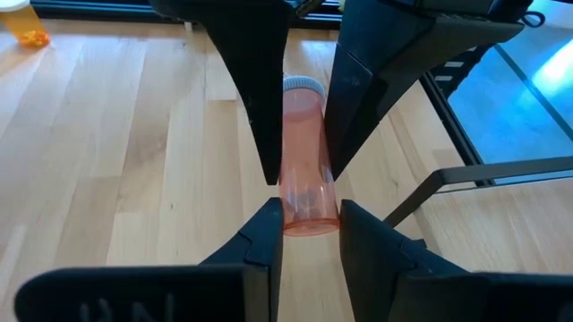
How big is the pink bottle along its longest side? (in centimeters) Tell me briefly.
Roughly 6.7 cm at its longest.
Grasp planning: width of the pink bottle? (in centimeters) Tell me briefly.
Somewhere near 1.8 cm.
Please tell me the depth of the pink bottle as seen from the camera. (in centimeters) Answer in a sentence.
It's 11.0 cm away.
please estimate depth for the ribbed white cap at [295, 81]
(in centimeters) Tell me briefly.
12.6 cm or so.
